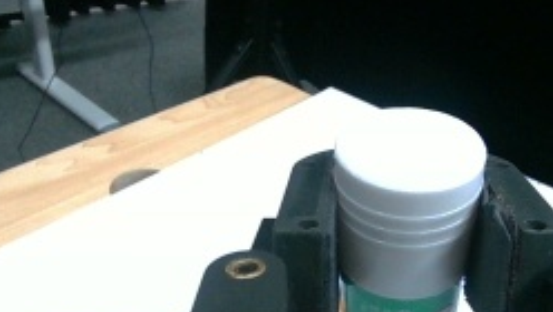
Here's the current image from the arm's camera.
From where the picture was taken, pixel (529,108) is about 958 millimetres away.
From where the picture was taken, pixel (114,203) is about 363 millimetres away.
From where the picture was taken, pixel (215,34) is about 1464 millimetres away.
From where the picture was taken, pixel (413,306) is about 88 millimetres away.
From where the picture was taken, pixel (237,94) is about 565 millimetres away.
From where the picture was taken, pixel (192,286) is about 307 millimetres away.
